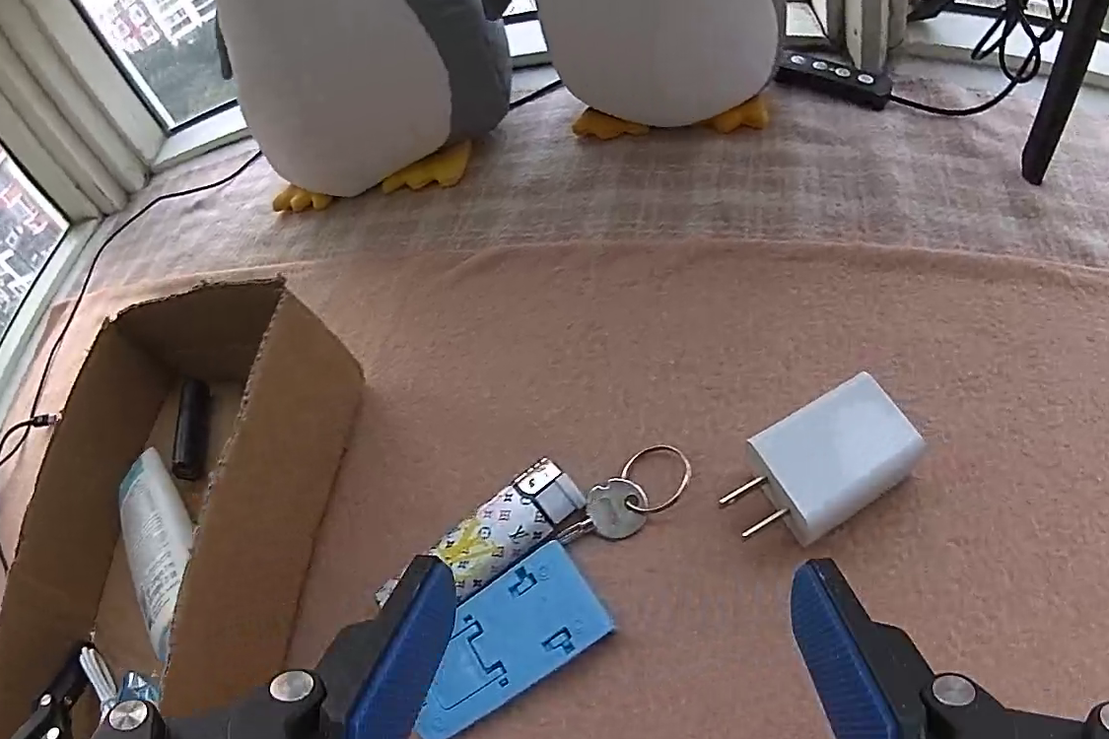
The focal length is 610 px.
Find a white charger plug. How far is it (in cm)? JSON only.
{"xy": [851, 445], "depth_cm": 17.4}
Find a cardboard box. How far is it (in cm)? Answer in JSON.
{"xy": [286, 383], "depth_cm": 19.7}
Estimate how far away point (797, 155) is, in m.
0.274
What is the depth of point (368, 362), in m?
0.262
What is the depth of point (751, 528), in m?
0.190
